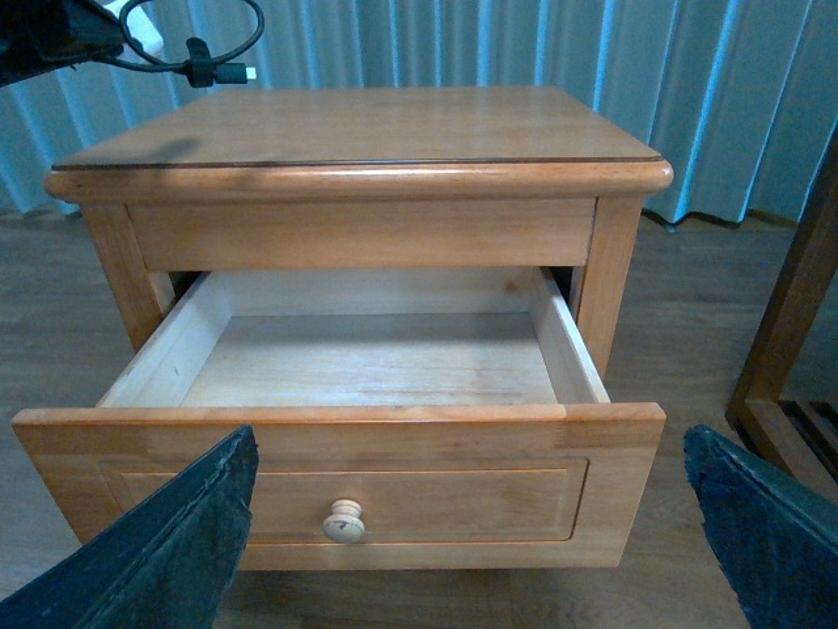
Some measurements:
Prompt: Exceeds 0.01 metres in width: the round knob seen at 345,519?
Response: yes

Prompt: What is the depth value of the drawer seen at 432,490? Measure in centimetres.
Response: 31.8 centimetres

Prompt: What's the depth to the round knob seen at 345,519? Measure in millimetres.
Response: 306 millimetres

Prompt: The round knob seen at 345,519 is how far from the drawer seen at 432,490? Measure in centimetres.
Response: 5.5 centimetres

